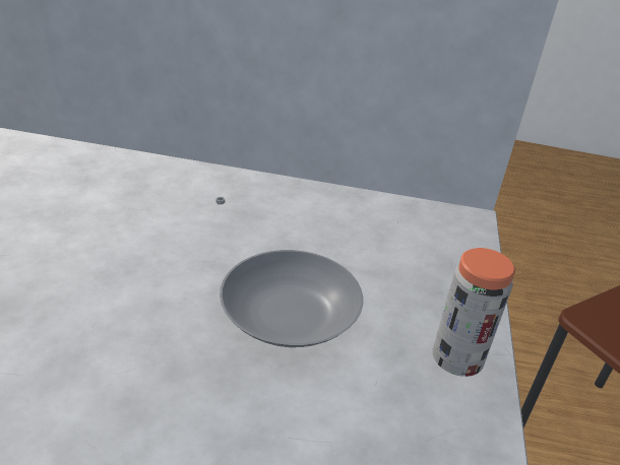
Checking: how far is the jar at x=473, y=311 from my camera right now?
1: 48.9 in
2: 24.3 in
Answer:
2
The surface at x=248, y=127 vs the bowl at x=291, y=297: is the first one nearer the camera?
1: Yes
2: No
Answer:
2
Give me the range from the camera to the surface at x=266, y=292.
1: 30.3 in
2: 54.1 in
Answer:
1
